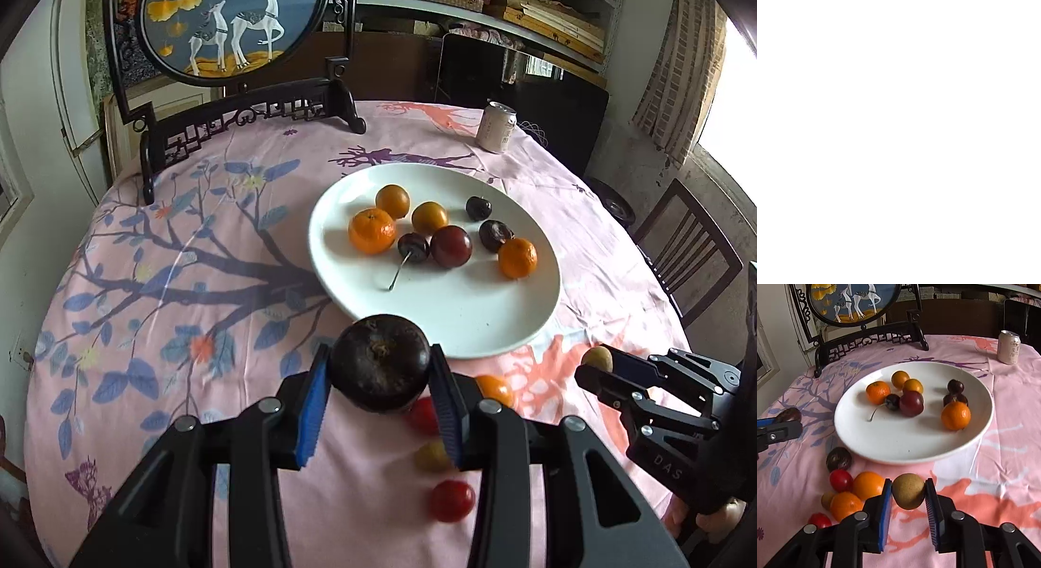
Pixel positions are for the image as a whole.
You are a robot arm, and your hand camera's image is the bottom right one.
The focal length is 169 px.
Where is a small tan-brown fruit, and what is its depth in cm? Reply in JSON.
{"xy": [908, 491], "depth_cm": 11.0}
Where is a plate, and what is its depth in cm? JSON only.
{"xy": [917, 451], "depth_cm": 22.1}
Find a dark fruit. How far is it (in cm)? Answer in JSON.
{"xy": [839, 458], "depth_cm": 21.6}
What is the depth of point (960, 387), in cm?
27.4
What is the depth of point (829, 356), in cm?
50.7
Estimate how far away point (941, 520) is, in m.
0.074
